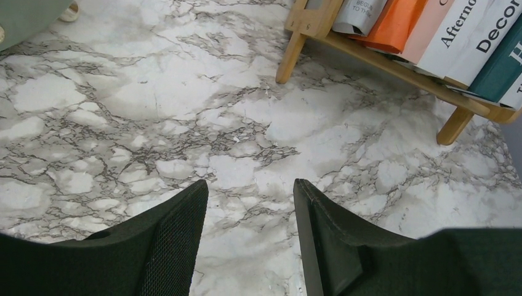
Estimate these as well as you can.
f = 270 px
How long is a straight line from the fingertips to the white book at (495, 16) (meters)?
Answer:
Looks like 0.341 meters.
How far should you strafe to line up with the teal book at (501, 71) (meters)?
Answer:
Something like 0.287 meters right.
